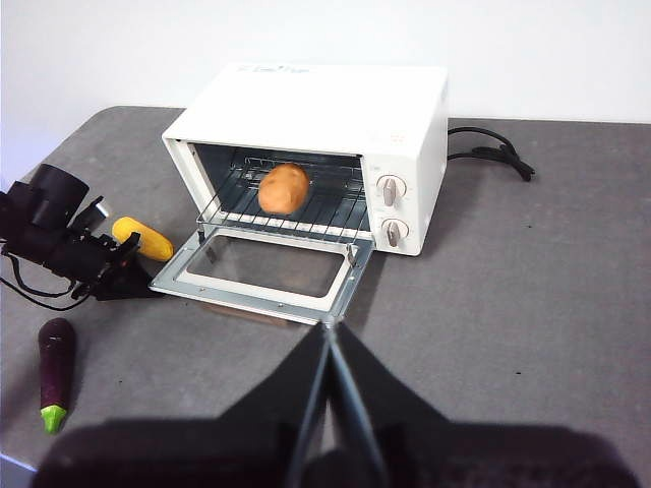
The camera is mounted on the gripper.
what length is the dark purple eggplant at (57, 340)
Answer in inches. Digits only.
6.1
